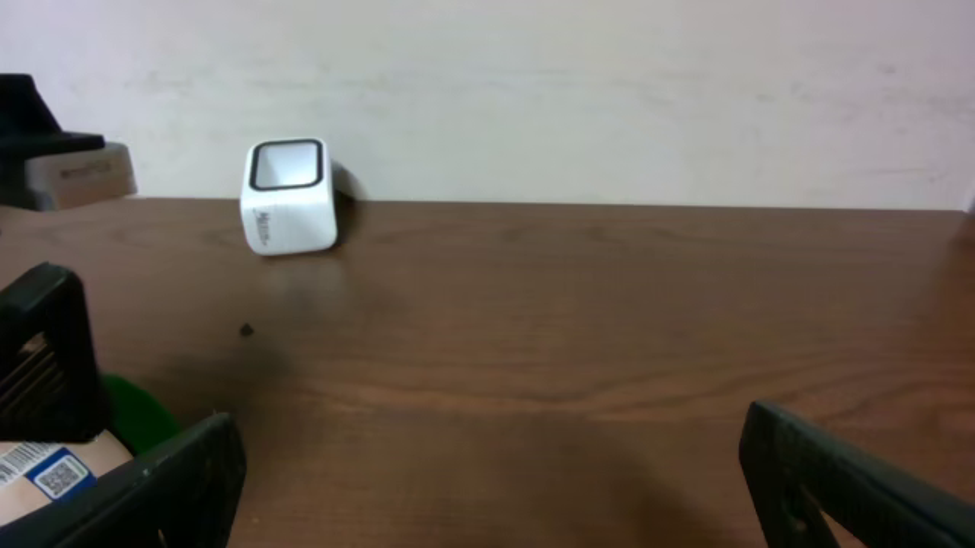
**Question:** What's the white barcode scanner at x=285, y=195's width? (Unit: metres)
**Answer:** Approximately 0.083 metres

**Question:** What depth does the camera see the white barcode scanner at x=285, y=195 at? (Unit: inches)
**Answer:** Approximately 18.4 inches

